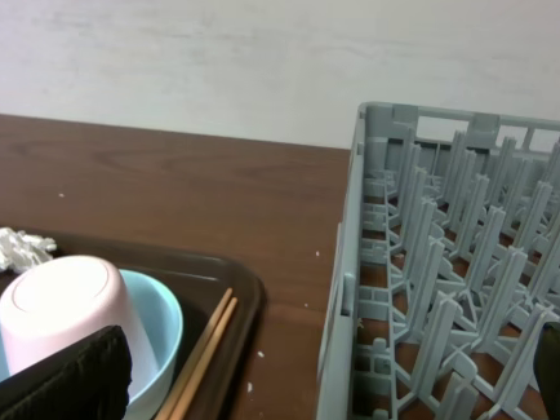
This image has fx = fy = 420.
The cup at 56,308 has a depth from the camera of 8 in.
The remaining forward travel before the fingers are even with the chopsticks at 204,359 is 6 in.
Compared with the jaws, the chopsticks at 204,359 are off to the left.
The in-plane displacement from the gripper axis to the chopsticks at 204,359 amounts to 3 in left and 6 in down.
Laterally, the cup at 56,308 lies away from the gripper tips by 5 in left.
